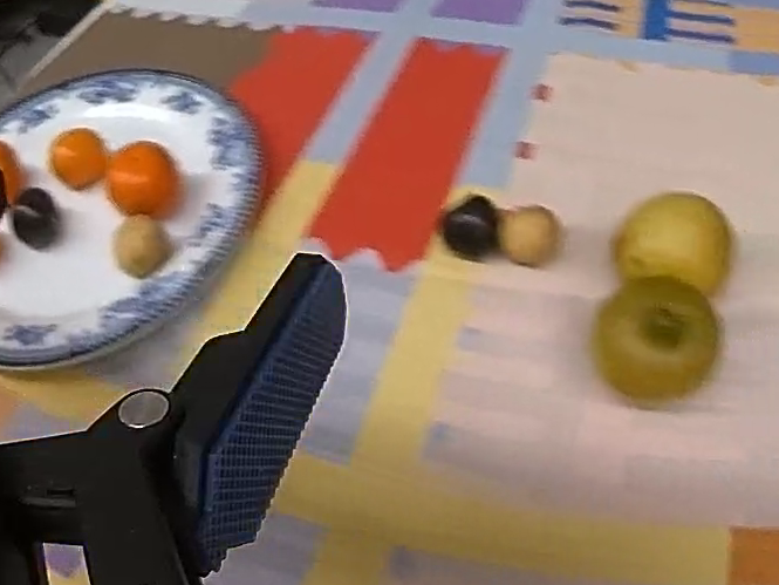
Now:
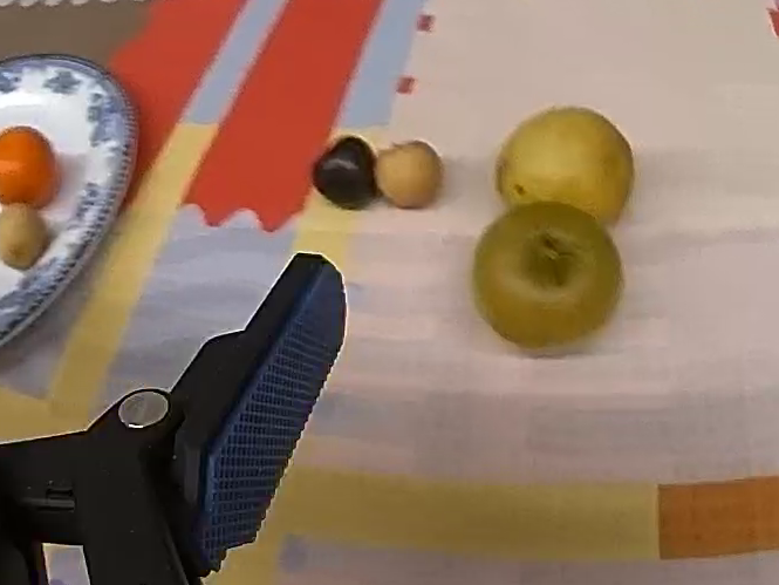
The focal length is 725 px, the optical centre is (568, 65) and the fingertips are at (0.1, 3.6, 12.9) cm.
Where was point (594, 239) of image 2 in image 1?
[701, 312]
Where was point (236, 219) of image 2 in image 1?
[358, 257]
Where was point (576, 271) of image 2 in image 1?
[686, 338]
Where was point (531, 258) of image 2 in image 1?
[648, 324]
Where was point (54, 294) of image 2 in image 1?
[178, 306]
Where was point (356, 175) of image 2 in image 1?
[483, 231]
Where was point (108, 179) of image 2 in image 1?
[234, 204]
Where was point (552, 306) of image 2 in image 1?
[662, 367]
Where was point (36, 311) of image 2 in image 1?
[158, 319]
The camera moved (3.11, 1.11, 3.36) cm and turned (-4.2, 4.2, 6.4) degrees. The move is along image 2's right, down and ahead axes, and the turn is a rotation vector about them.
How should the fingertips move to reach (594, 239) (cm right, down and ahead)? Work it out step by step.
In image 1: (701, 312)
Lens distortion: too large to triangulate
Depth ≈ 22.0 cm
Right of the camera = (x - centre x) · depth / focal length = (594 - 568) · 22.0 / 725 = 0.8 cm
Down from the camera = (y - centre y) · depth / focal length = (239 - 65) · 22.0 / 725 = 5.3 cm
Offset = (right, down, depth) - fingertips = (0.8, 5.3, 22.0) - (0.1, 3.6, 12.9) = (0.7, 1.7, 9.1) cm
Between the fingers? no
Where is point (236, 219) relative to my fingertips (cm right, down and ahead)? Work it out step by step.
In image 1: (358, 257)
Lens distortion: too large to triangulate
Depth ≈ 27.5 cm
Right of the camera ≈ -13.9 cm
Down from the camera ≈ 6.4 cm
Offset = (right, down, depth) - fingertips = (-13.9, 6.4, 27.5) - (0.1, 3.6, 12.9) = (-14.0, 2.8, 14.6) cm
Between the fingers? no
